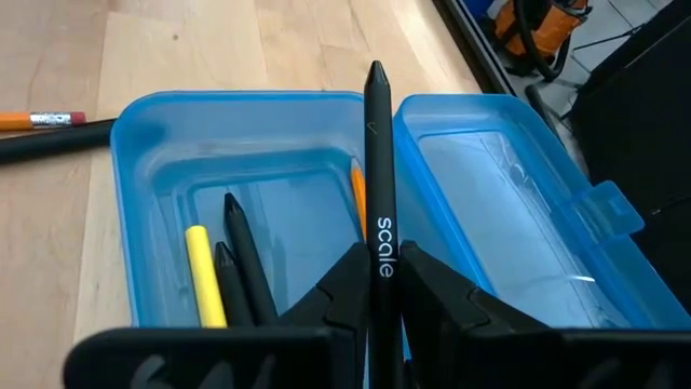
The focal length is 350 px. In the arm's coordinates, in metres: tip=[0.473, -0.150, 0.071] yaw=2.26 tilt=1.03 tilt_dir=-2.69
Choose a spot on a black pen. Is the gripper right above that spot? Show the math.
Black pen: at (380, 179)
Where the gripper would land: (380, 256)
Offset right in the image ~ -0.006 m
Offset up in the image ~ 0.016 m
Image right, in the arm's axes = (cos(yaw), sin(yaw)) = (cos(2.26), sin(2.26)) = (-0.636, 0.772)
Image up, in the arm's axes = (-sin(yaw), cos(yaw)) = (-0.772, -0.636)
Move = offset right * image right + offset up * image up = -0.006 * (-0.636, 0.772) + 0.016 * (-0.772, -0.636) = (-0.009, -0.015) m
Goal = tip + move = (0.473, -0.150) + (-0.009, -0.015) = (0.464, -0.165) m
Length of the move = sqrt((-0.009)**2 + (-0.015)**2) = 0.017 m
Lined up (within 0.02 m)? 0.017 < 0.02, so yes
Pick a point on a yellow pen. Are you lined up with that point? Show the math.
Yellow pen: at (212, 314)
Where the gripper would land: (380, 256)
Offset right in the image ~ -0.045 m
Offset up in the image ~ -0.004 m
Image right, in the arm's axes = (cos(yaw), sin(yaw)) = (cos(2.26), sin(2.26)) = (-0.636, 0.772)
Image up, in the arm's axes = (-sin(yaw), cos(yaw)) = (-0.772, -0.636)
Move = offset right * image right + offset up * image up = -0.045 * (-0.636, 0.772) + (-0.004) * (-0.772, -0.636) = (0.032, -0.032) m
Goal = tip + move = (0.473, -0.150) + (0.032, -0.032) = (0.505, -0.182) m
Length of the move = sqrt(0.032**2 + (-0.032)**2) = 0.045 m
Lined up (within 0.02 m)? 0.045 >= 0.02, so no
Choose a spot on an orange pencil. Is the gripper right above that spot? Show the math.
Orange pencil: at (356, 172)
Where the gripper would land: (380, 256)
Offset right in the image ~ 0.019 m (as if seen from straight overhead; perspective puts the point's pixel left of the landing spot)
Offset up in the image ~ 0.088 m
Image right, in the arm's axes = (cos(yaw), sin(yaw)) = (cos(2.26), sin(2.26)) = (-0.636, 0.772)
Image up, in the arm's axes = (-sin(yaw), cos(yaw)) = (-0.772, -0.636)
Move = offset right * image right + offset up * image up = 0.019 * (-0.636, 0.772) + 0.088 * (-0.772, -0.636) = (-0.080, -0.041) m
Goal = tip + move = (0.473, -0.150) + (-0.080, -0.041) = (0.393, -0.191) m
Length of the move = sqrt((-0.080)**2 + (-0.041)**2) = 0.090 m
Lined up (within 0.02 m)? 0.090 >= 0.02, so no
